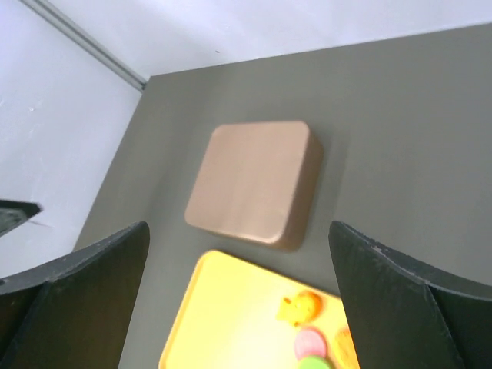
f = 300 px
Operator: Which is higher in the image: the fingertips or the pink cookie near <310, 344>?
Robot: In the image, the fingertips appear higher than the pink cookie near <310, 344>.
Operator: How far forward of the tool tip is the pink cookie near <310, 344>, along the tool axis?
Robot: Roughly 0.8 centimeters ahead of the tips.
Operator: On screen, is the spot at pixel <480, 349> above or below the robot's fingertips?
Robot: In the picture, the spot at pixel <480, 349> is below the robot's fingertips.
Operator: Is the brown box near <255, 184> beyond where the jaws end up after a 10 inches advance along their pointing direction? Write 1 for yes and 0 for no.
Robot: 0
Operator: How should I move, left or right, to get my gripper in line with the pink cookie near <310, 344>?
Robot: Looks like right.
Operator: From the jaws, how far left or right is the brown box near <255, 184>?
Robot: 1.8 centimeters right.
